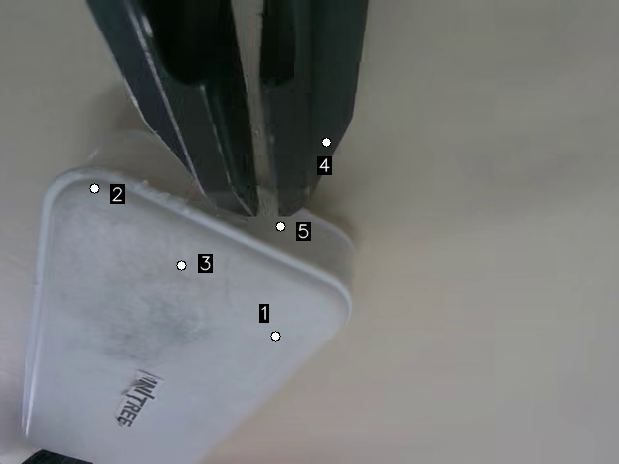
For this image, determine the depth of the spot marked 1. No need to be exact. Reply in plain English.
The z-distance from the camera to the spot marked 1 is 11 cm.
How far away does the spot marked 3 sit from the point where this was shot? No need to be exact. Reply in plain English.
The spot marked 3 has a depth from the camera of 10 cm.
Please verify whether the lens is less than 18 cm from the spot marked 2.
Yes.
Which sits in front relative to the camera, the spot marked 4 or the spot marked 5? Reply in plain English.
When the spot marked 4 and the spot marked 5 are compared by distance to the camera, the closer is the spot marked 4.
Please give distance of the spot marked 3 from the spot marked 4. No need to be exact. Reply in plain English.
The actual distance between the spot marked 3 and the spot marked 4 is close to 5 cm.
